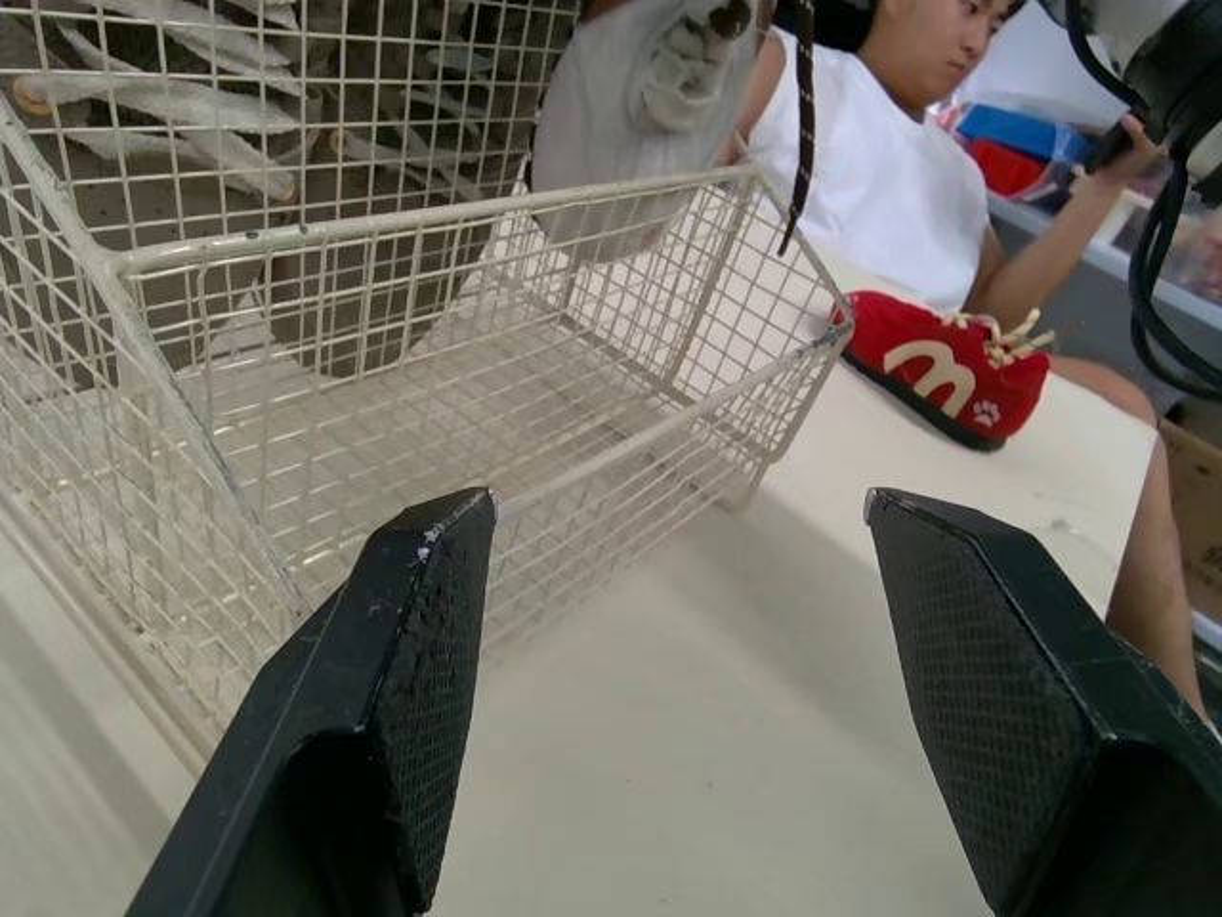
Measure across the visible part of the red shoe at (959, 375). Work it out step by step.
Real size ≈ 13.0 cm
Endpoints: (849, 362), (1042, 385)
Size in the image = √((1042 − 849)² + (385 − 362)²) = 194 px
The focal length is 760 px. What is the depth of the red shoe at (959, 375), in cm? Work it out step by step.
Distance from the camera = focal length × real size / size in the image = 760 × 13.0 / 194 = 50.9 cm
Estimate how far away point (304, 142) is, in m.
0.24
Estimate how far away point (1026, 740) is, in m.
0.07
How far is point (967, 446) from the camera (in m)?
0.53
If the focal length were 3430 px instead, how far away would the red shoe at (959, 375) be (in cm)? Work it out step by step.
Distance from the camera = focal length × real size / size in the image = 3430 × 13.0 / 194 = 229.8 cm
